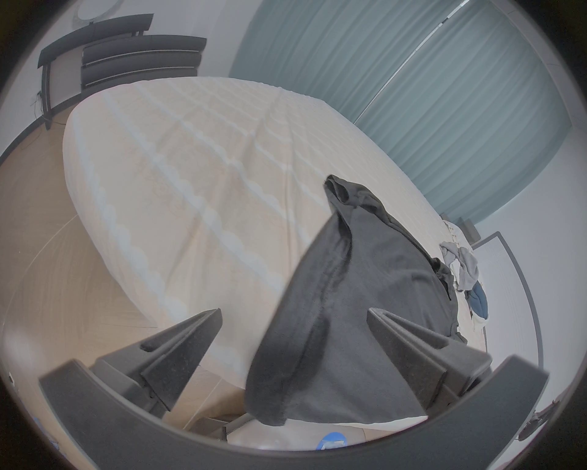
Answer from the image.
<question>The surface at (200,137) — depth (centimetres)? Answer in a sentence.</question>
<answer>Judging by eye, the surface at (200,137) is 18.1 cm from the camera.</answer>
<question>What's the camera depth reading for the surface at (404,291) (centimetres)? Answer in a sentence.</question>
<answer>The distance from the camera to the surface at (404,291) is 21.9 cm.</answer>
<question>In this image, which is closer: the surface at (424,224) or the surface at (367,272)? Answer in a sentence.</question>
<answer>Between the surface at (424,224) and the surface at (367,272), the one more in the foreground is the surface at (367,272).</answer>
